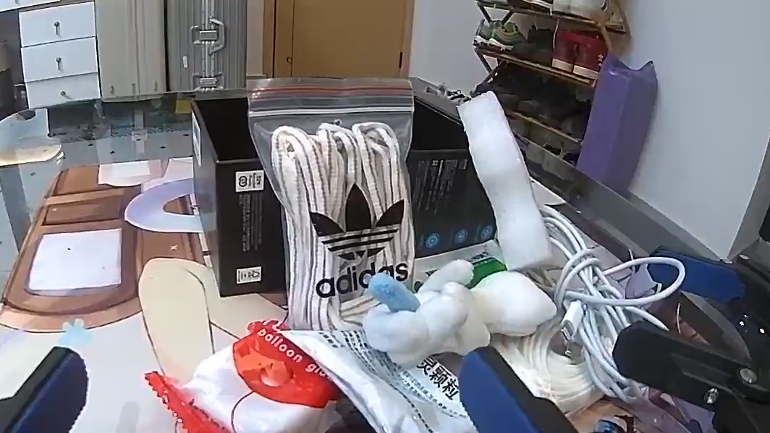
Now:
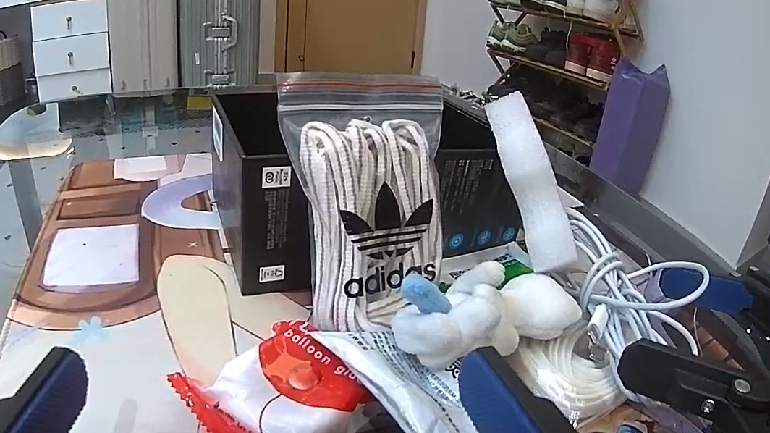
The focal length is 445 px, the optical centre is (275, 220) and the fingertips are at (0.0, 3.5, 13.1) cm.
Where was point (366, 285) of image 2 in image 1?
[338, 285]
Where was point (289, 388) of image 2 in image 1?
[261, 385]
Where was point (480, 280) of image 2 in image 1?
[450, 279]
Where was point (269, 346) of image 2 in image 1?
[242, 345]
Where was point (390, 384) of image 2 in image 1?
[359, 381]
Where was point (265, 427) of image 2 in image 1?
[237, 423]
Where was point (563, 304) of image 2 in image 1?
[536, 301]
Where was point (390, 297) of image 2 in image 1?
[363, 296]
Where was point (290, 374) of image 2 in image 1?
[262, 372]
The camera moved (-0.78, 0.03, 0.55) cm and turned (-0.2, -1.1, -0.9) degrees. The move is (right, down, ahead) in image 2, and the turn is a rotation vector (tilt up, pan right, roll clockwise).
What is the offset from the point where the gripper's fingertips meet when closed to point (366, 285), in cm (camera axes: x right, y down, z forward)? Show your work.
Match in image 1: (338, 285)
Lens distortion: too large to triangulate
Estimated depth ≈ 17.8 cm
Right of the camera = (x - centre x) · depth / focal length = (366 - 275) · 17.8 / 445 = 3.6 cm
Down from the camera = (y - centre y) · depth / focal length = (285 - 220) · 17.8 / 445 = 2.6 cm
Offset = (right, down, depth) - fingertips = (3.6, 2.6, 17.8) - (0.0, 3.5, 13.1) = (3.6, -0.9, 4.7) cm
Between the fingers? no
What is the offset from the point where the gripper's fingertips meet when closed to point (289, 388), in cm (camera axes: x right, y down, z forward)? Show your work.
Match in image 1: (261, 385)
Lens distortion: small
With the camera's turn undone = (261, 385) rotated by (0.2, 1.1, 0.9) degrees = (267, 383)
Disparity in x = 267 - 289 = -22 px
Pixels from centre = 267 - 275 = -8 px
Depth = (focal length · move right - pixels from centre · move ahead) / disparity = (445 · (-0.78) - (-8) · 0.55) / (-22) = (-347.1 - (-4.4)) / (-22) = -342.7 / (-22) = 15.6 cm
Right of the camera ≈ 0.5 cm
Down from the camera ≈ 6.2 cm
Offset = (right, down, depth) - fingertips = (0.5, 6.2, 15.6) - (0.0, 3.5, 13.1) = (0.5, 2.7, 2.5) cm
Between the fingers? no
